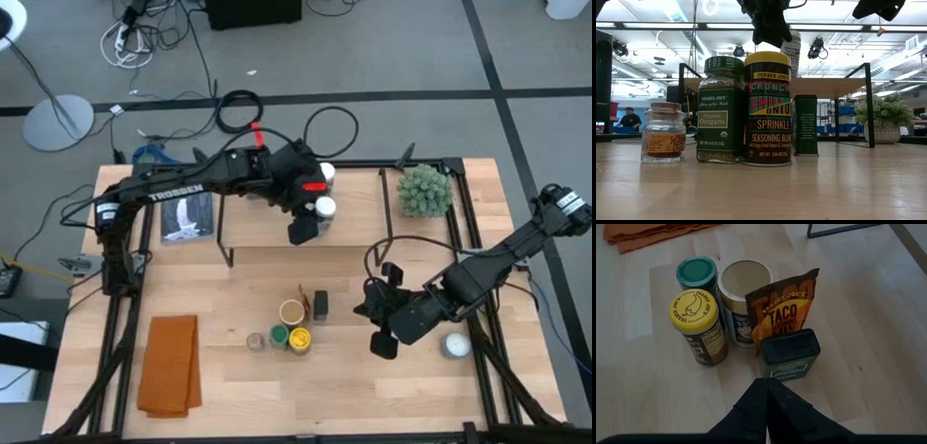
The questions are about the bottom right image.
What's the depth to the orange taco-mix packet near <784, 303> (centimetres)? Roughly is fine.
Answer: ~24 cm
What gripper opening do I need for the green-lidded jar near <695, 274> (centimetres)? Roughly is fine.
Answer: ~5 cm
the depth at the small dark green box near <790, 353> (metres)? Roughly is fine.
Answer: ~0.23 m
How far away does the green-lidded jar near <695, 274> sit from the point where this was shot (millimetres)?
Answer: ~244 mm
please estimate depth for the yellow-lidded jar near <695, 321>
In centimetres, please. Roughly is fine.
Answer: ~22 cm
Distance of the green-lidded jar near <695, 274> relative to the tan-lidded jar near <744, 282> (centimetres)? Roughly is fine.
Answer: ~6 cm
